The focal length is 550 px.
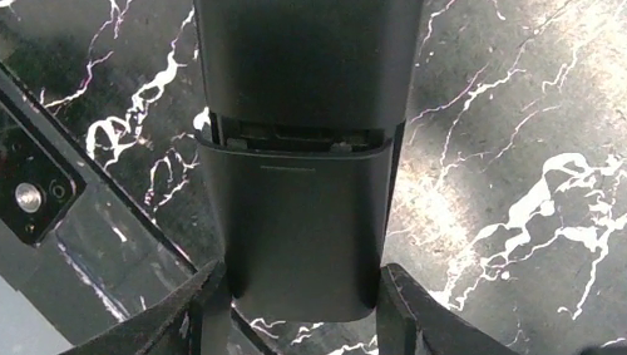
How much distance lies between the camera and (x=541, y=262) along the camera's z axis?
0.286 metres

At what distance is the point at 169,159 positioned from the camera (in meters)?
0.338

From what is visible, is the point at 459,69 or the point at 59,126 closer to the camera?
the point at 459,69

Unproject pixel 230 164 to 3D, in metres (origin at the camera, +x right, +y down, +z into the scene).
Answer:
(-0.017, -0.002, 0.112)

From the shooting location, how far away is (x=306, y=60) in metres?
0.095

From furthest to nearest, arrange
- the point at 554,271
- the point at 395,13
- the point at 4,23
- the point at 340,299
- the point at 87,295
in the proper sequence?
the point at 87,295, the point at 4,23, the point at 554,271, the point at 340,299, the point at 395,13

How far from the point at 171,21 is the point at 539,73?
20.2 centimetres

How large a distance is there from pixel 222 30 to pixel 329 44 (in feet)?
0.060

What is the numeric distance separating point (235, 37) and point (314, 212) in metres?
0.041

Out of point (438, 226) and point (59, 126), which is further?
point (59, 126)

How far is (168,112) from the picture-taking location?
1.086 ft

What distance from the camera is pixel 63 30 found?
1.115 feet

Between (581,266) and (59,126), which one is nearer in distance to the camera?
(581,266)

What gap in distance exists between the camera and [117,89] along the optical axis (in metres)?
0.338

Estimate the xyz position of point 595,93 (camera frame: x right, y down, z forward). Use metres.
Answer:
(0.136, -0.041, 0.260)

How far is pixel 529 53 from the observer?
0.265 meters

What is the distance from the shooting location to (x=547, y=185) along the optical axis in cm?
27.6

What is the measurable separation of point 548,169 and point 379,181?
19.3 centimetres

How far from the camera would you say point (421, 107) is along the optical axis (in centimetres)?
28.6

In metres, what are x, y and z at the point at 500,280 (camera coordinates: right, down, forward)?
(0.104, 0.057, 0.294)

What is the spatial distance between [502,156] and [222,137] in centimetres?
20.4

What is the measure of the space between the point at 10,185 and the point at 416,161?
0.275 meters

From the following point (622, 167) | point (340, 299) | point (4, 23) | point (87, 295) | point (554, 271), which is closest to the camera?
point (340, 299)
